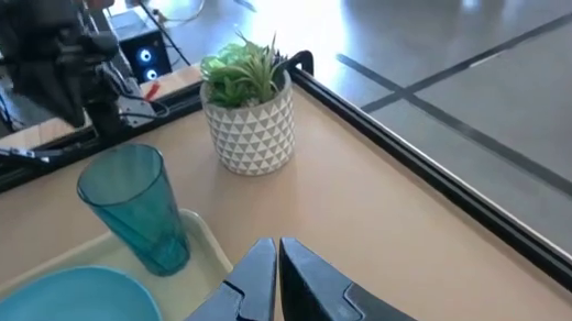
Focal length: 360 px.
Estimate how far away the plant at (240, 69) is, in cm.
52.0
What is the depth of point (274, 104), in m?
0.51
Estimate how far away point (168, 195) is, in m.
0.39
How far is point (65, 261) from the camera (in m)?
0.51
